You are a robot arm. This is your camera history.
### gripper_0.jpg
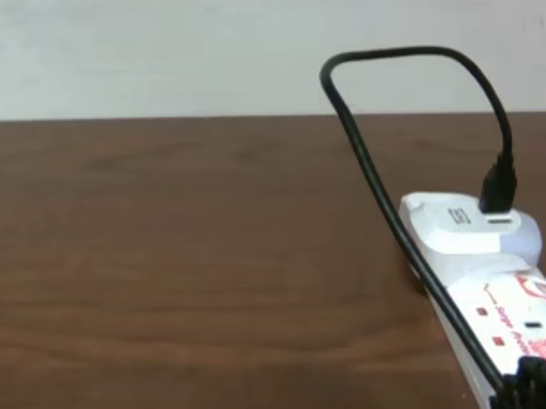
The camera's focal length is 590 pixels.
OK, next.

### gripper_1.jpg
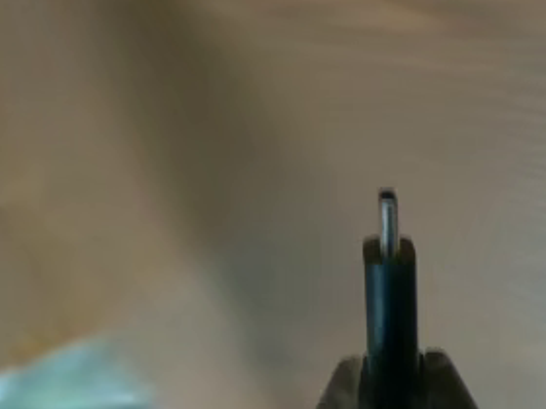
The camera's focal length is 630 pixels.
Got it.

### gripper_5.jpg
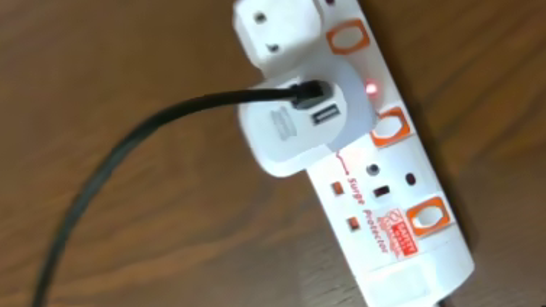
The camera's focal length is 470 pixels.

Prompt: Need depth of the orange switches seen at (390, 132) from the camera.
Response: 25.8 cm.

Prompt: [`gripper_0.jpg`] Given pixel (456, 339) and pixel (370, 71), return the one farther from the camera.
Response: Pixel (370, 71).

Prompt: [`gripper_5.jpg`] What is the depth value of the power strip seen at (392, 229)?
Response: 26.0 cm.

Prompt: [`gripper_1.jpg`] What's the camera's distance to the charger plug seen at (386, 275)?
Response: 8.5 cm.

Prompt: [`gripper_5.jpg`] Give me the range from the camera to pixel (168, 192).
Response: 33.3 cm.

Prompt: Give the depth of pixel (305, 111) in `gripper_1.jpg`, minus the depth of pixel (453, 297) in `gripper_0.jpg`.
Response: -10.0 cm.

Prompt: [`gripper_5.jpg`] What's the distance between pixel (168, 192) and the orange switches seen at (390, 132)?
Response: 16.2 cm.

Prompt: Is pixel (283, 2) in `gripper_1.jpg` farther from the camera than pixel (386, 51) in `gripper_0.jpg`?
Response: No.

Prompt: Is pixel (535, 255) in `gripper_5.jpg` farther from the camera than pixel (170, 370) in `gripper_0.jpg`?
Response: No.

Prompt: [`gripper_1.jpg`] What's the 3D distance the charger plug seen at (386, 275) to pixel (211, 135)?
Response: 22.9 cm.

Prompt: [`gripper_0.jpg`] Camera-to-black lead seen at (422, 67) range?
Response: 61.0 cm.

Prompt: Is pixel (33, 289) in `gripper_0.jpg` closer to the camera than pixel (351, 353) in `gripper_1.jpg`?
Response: No.

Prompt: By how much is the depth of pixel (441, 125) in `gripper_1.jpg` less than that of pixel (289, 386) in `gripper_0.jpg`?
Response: 12.6 cm.

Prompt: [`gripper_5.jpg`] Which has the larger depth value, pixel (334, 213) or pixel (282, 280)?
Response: Pixel (282, 280).

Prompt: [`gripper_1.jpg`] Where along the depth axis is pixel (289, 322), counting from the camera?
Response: 32.9 cm.

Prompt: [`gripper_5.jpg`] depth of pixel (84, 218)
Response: 35.7 cm.

